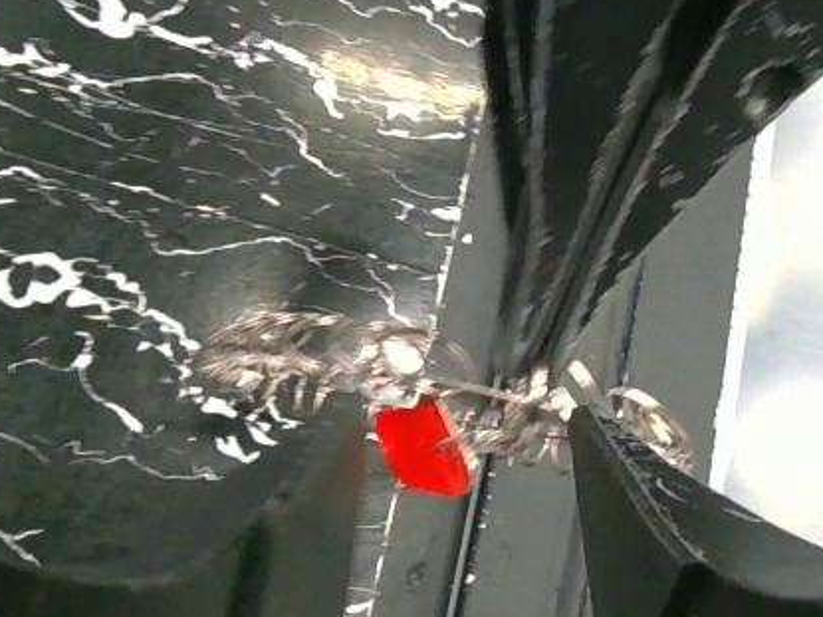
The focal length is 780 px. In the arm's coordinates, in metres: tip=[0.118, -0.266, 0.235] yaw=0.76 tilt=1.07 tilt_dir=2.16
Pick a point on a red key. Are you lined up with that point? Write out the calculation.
Red key: pixel (421, 447)
Going straight down, the gripper lands at: (444, 417)
Gap right in the image ≈ -0.002 m
Gap up in the image ≈ -0.006 m
Image right, in the arm's axes = (cos(yaw), sin(yaw)) = (cos(0.76), sin(0.76)) = (0.725, 0.689)
Image up, in the arm's axes = (-sin(yaw), cos(yaw)) = (-0.689, 0.725)
Move = gap right · image right + gap up · image up = -0.002 · (0.725, 0.689) + (-0.006) · (-0.689, 0.725) = (0.003, -0.006) m
Target = tip + move = (0.118, -0.266) + (0.003, -0.006) = (0.121, -0.272) m
Length of the move = √(0.003² + (-0.006)²) = 0.007 m
Lined up (within 0.02 m)? 0.007 < 0.02, so yes
